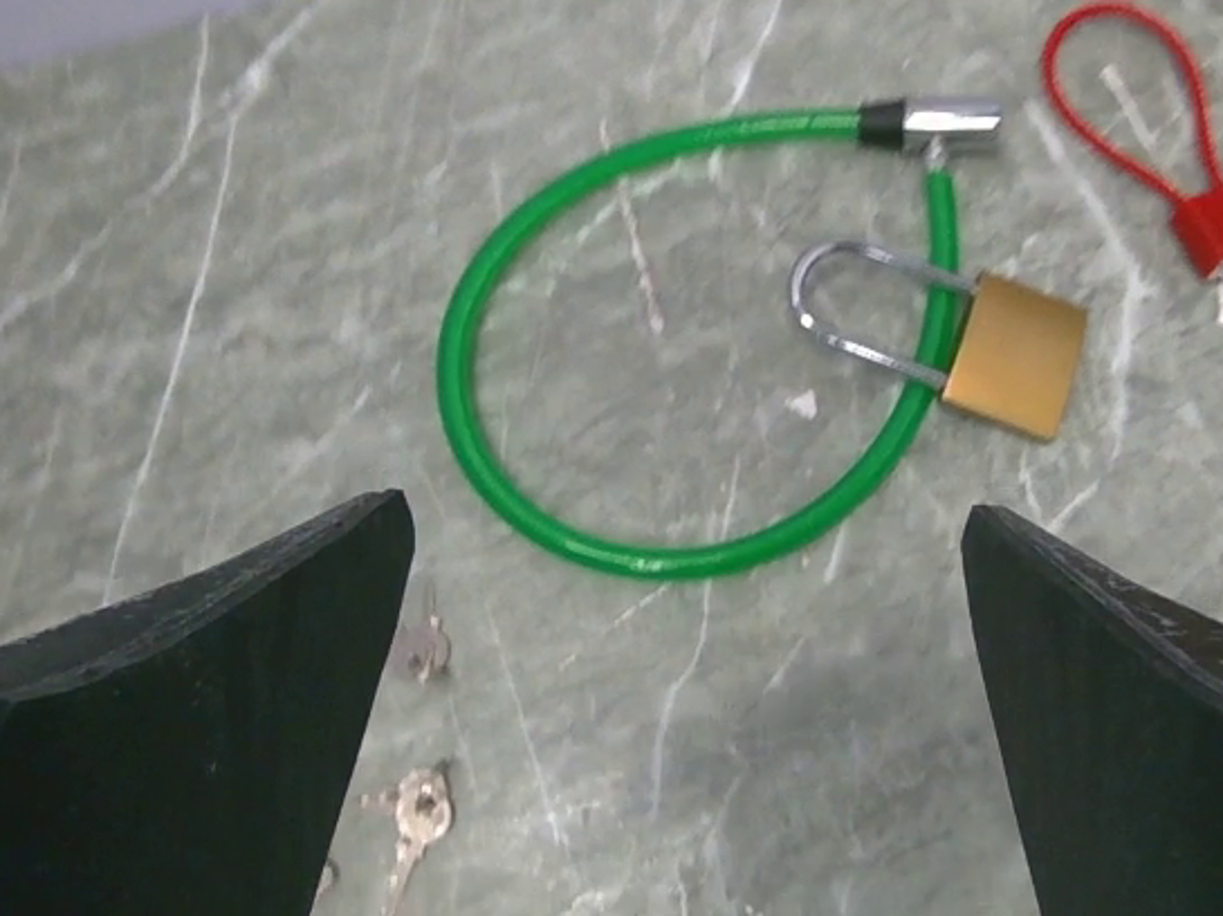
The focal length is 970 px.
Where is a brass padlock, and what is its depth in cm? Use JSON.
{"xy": [1022, 333], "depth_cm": 36.9}
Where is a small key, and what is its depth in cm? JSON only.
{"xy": [414, 802], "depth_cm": 34.0}
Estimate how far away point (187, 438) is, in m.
0.39
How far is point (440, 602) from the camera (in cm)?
36.3
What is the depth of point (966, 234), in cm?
40.5
